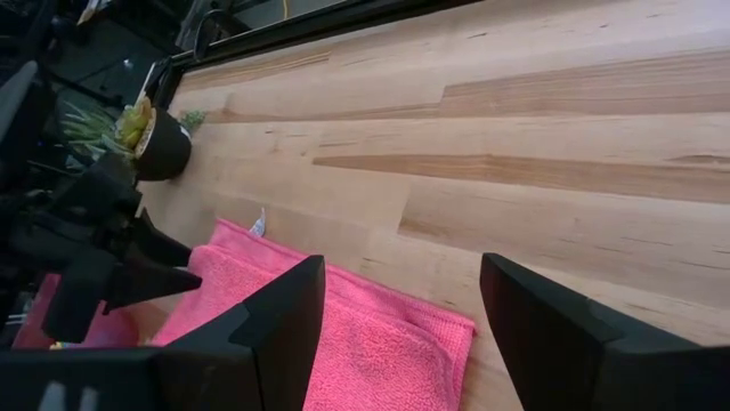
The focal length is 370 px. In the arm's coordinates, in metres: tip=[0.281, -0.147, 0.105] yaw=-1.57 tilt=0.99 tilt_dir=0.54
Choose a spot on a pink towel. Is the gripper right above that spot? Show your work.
Pink towel: pixel (394, 340)
Going straight down, the gripper lands at: (530, 317)
Offset right in the image ~ -0.083 m
Offset up in the image ~ -0.006 m
Image right, in the arm's axes = (cos(yaw), sin(yaw)) = (cos(-1.57), sin(-1.57)) = (0.001, -1.000)
Image up, in the arm's axes = (-sin(yaw), cos(yaw)) = (1.000, 0.001)
Move = offset right * image right + offset up * image up = -0.083 * (0.001, -1.000) + (-0.006) * (1.000, 0.001) = (-0.006, 0.083) m
Goal = tip + move = (0.281, -0.147) + (-0.006, 0.083) = (0.275, -0.064) m
Distance to move = sqrt((-0.006)**2 + 0.083**2) = 0.083 m
Lined up (within 0.02 m)? 0.083 >= 0.02, so no
